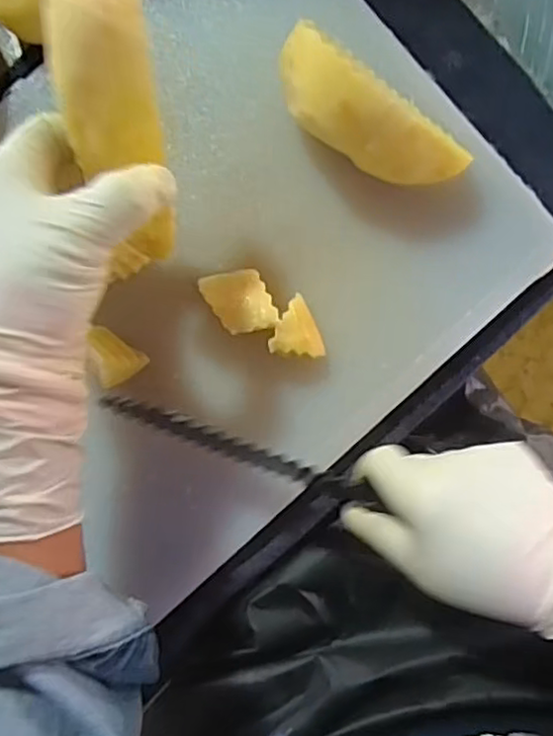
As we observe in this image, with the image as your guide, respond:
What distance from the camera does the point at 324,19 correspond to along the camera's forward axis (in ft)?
1.259

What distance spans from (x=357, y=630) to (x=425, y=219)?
0.849ft

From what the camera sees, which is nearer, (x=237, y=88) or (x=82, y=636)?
(x=82, y=636)

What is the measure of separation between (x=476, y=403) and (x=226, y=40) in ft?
0.860

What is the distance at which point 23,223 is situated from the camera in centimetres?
26.9

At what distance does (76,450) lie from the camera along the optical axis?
0.294 m

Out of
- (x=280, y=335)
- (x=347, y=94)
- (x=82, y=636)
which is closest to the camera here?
(x=82, y=636)

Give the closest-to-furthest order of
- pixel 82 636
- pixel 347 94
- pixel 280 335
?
pixel 82 636 → pixel 347 94 → pixel 280 335

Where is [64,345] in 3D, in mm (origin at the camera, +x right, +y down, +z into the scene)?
(-85, -8, 276)

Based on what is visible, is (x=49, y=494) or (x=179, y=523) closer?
(x=49, y=494)

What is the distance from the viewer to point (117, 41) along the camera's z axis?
27.2 cm

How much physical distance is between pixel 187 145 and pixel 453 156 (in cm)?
15.0

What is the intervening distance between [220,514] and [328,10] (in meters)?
0.295

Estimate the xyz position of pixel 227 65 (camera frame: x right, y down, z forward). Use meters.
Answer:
(-0.026, -0.170, 0.388)

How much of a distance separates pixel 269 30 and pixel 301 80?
0.074 meters

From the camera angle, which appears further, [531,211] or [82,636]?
[531,211]

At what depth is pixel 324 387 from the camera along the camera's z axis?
1.237ft

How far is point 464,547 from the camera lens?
0.275 metres

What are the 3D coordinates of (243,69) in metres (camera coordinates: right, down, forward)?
(-0.017, -0.168, 0.387)

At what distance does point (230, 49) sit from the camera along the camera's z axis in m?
0.388

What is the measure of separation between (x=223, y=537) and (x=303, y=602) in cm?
6.5

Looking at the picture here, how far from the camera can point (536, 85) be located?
1.263ft

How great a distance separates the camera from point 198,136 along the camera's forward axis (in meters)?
0.387
